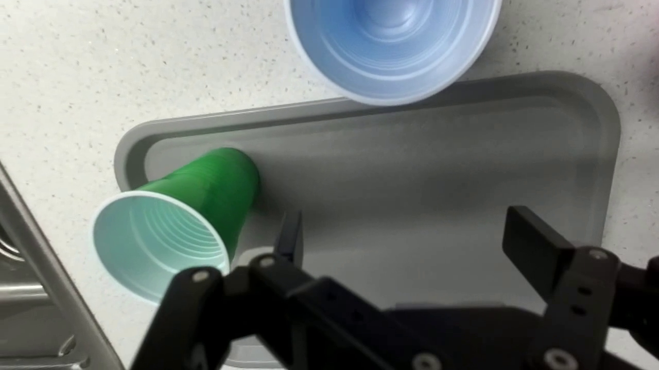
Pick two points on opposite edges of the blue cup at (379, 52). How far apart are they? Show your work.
Physical size ≈ 8.1 cm
Edges: (299, 52), (480, 52)
Apparent size = 480 − 299 = 181 px
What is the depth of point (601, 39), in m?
0.261
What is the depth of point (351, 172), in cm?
32.8
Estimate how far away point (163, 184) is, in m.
0.241
